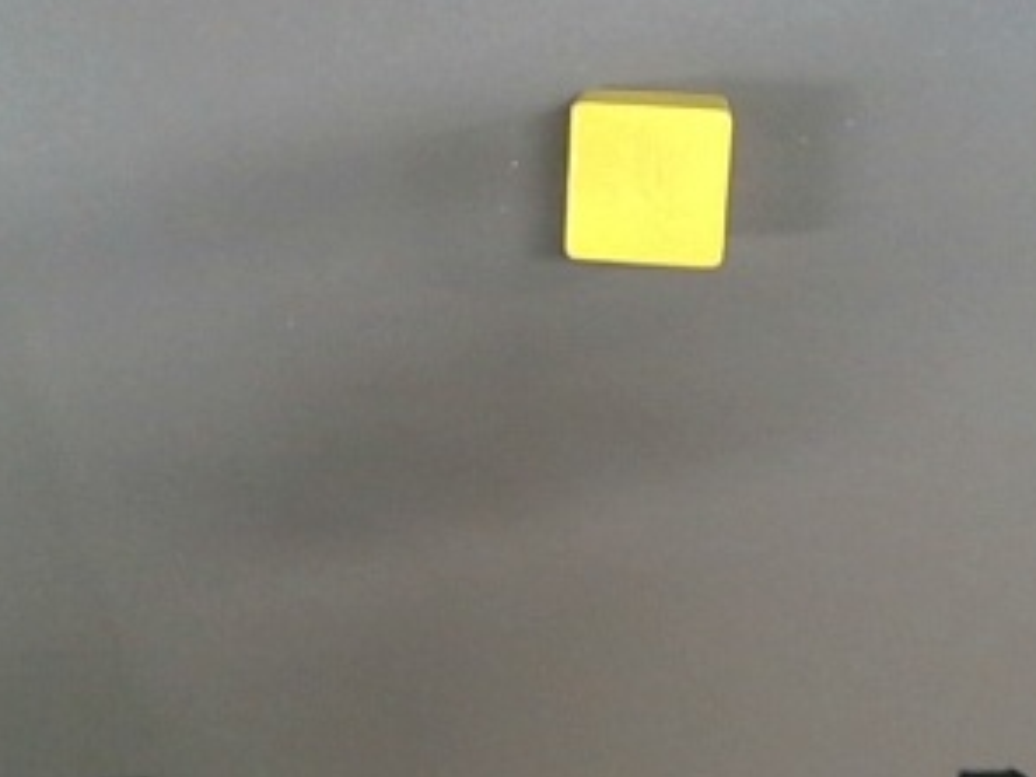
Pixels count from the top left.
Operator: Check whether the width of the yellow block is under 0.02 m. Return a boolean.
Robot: False
